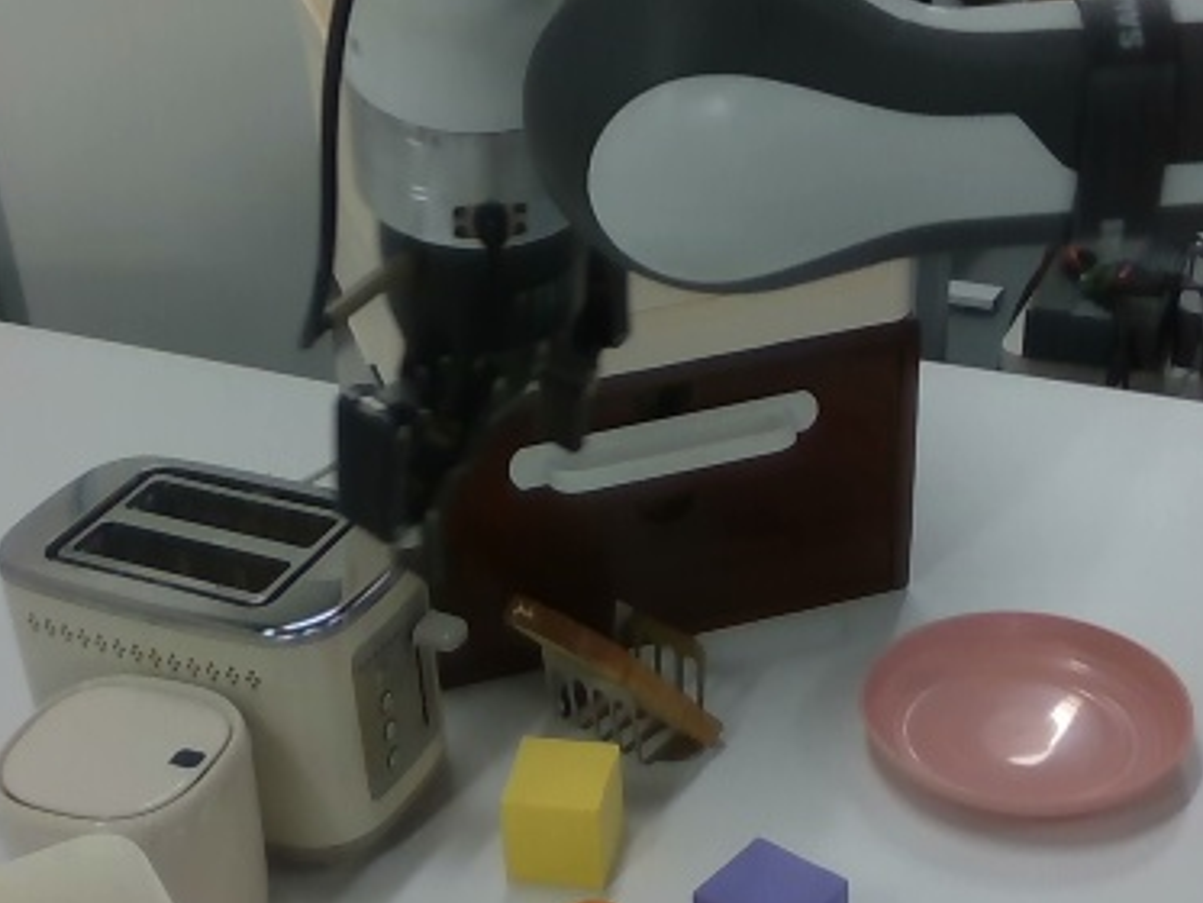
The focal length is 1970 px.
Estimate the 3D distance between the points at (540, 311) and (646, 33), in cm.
20.1
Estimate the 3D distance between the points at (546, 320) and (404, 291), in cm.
5.1
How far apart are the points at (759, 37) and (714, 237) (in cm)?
5.4
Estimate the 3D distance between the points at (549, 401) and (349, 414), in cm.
13.6
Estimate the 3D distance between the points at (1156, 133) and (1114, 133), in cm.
1.0
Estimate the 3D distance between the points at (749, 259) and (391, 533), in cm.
24.5
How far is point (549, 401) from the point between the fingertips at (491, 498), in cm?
4.8
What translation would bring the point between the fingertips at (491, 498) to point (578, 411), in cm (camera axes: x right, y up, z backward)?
3.6, 3.6, 0.2
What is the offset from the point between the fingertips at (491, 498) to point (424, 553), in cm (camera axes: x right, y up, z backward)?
-2.7, -2.3, 3.9
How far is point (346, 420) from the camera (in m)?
0.71
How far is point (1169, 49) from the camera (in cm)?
48.3
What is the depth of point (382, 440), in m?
0.70
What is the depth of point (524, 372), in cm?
75.5
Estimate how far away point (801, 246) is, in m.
0.52
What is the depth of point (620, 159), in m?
0.51
